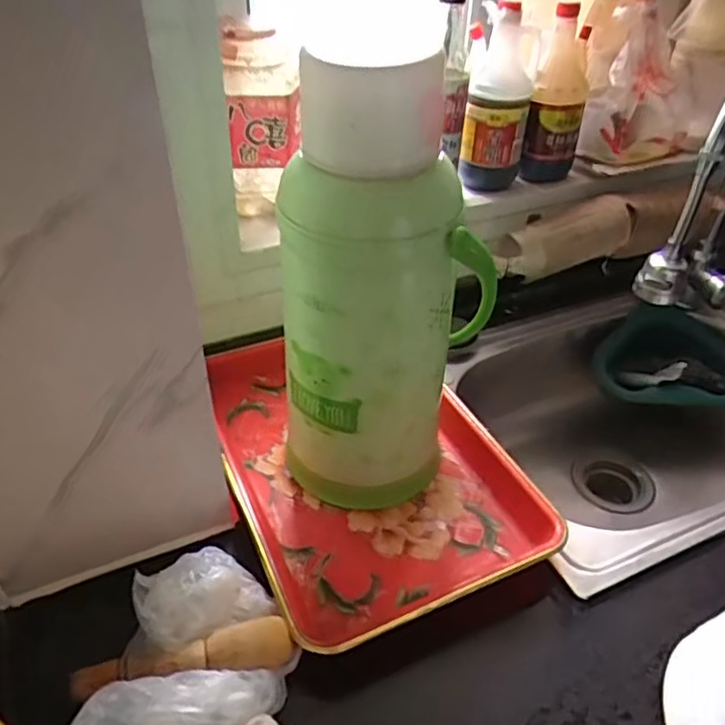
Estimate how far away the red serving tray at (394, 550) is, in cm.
66.6
